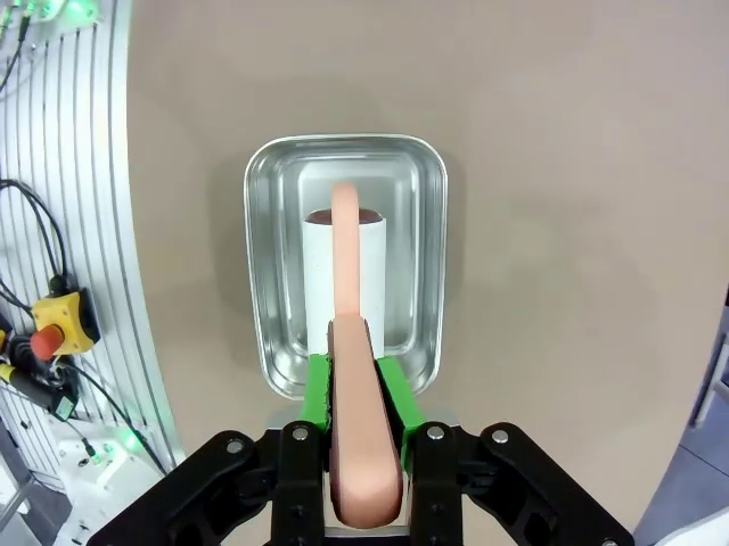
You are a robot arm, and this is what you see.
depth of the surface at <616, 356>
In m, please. 0.348 m
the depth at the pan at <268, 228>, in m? 0.292 m
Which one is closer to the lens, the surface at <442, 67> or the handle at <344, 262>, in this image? the handle at <344, 262>
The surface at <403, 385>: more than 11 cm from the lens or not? yep
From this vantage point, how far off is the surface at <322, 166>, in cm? 29.6 cm
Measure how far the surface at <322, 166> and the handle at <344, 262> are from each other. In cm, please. 13.7 cm
